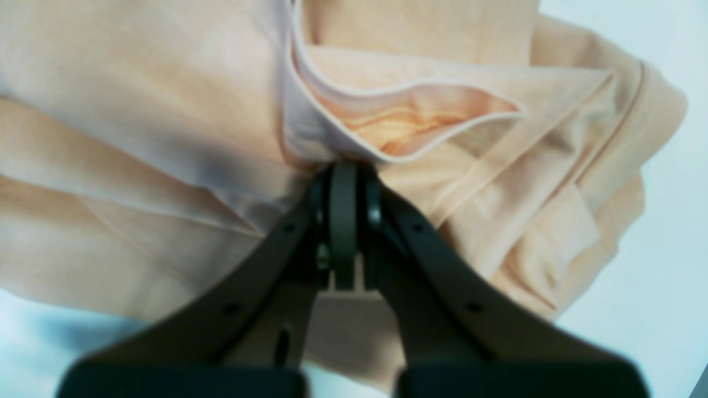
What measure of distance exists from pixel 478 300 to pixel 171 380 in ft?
0.171

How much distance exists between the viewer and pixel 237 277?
6.6 centimetres

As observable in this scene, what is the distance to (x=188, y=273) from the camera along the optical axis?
0.424 feet

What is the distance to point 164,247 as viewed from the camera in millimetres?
127

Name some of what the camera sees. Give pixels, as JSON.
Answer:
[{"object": "shirt", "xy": [138, 82]}]

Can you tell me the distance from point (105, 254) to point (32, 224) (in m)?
0.029

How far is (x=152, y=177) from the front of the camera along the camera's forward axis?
0.119 metres

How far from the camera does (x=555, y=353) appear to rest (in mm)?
48

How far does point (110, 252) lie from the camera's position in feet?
0.413

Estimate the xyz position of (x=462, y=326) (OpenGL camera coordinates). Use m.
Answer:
(0.019, -0.023, -0.055)

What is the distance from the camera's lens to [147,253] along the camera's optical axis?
0.127 meters

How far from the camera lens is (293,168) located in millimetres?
113

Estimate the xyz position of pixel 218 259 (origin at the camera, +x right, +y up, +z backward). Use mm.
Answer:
(-58, -26, -129)
